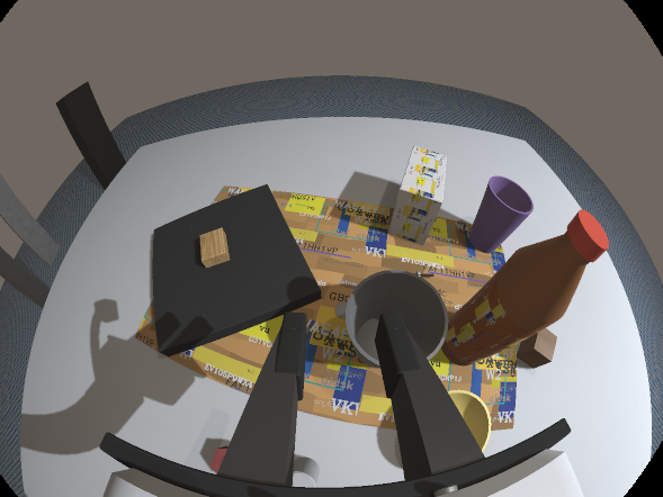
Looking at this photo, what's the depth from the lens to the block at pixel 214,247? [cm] 27 centimeters
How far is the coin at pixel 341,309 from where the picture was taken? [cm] 27 centimeters
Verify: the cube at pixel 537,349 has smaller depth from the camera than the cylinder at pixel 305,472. nope
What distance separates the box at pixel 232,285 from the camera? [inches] 10 inches
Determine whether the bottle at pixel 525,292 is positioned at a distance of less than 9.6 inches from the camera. yep
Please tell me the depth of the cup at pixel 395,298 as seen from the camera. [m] 0.24 meters
